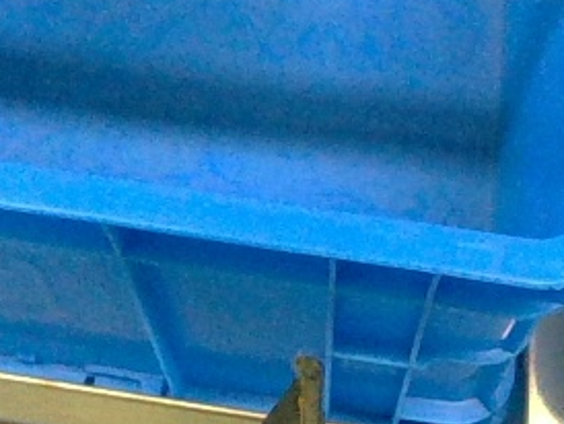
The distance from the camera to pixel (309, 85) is 46.2 cm.
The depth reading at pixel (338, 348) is 28.2 cm.
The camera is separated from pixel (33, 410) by 38.8 cm.
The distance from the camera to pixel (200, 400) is 34.3 cm.
